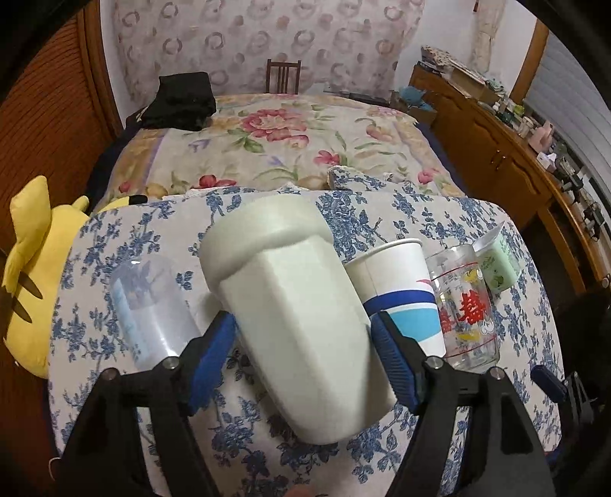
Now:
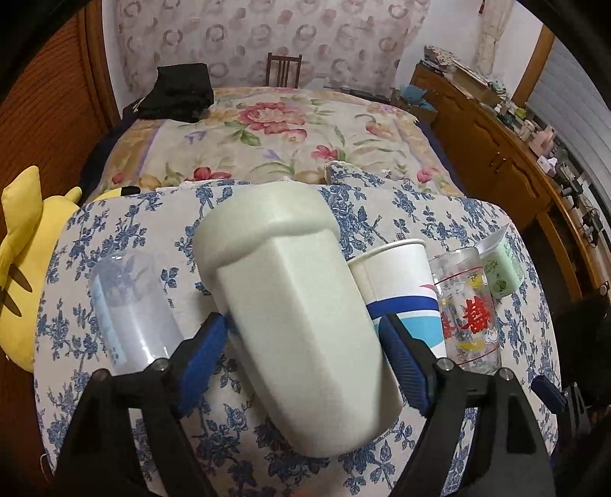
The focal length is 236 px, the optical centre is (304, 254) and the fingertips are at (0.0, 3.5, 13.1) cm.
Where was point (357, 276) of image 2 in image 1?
[357, 276]
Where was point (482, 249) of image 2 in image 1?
[479, 246]
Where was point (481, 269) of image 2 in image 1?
[476, 265]
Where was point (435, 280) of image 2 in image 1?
[433, 276]
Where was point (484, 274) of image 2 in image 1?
[479, 269]
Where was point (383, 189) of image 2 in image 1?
[385, 192]
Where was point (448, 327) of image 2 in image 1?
[447, 321]
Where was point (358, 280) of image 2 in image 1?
[359, 278]
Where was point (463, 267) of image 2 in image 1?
[459, 263]
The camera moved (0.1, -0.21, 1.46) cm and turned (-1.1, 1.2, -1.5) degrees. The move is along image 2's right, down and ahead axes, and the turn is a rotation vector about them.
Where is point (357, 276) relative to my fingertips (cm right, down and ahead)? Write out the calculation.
Same point in image 1: (357, 276)
Lens distortion: small
With the camera's turn undone = (357, 276) rotated by (1.1, -1.2, 1.5) degrees = (351, 273)
Parallax in x = 351 - 357 = -6 px, too small to triangulate
Estimated depth ≈ 13.7 cm
Right of the camera = (x - centre x) * depth / focal length = (357 - 304) * 13.7 / 236 = 3.1 cm
Down from the camera = (y - centre y) * depth / focal length = (276 - 254) * 13.7 / 236 = 1.3 cm
Offset = (right, down, depth) - fingertips = (3.1, 1.3, 13.7) - (0.0, 3.5, 13.1) = (3.1, -2.2, 0.6) cm
Between the fingers? no
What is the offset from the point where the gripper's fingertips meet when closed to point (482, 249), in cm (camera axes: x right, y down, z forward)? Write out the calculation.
Same point in image 1: (479, 246)
Lens distortion: too large to triangulate
Estimated depth ≈ 19.4 cm
Right of the camera ≈ 18.6 cm
Down from the camera ≈ -0.5 cm
Offset = (right, down, depth) - fingertips = (18.6, -0.5, 19.4) - (0.0, 3.5, 13.1) = (18.6, -4.0, 6.3) cm
Between the fingers? no
